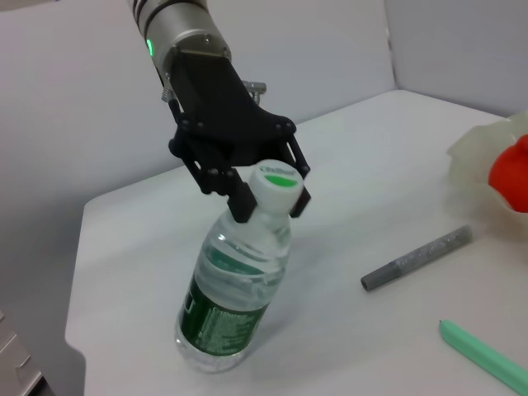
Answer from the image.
**How wide is the bottle cap at (275, 181), for grasping purposes?**
I'd estimate 33 millimetres.

**Tell me the distance between the camera and the bottle cap at (275, 181).**
I'd say 310 millimetres.

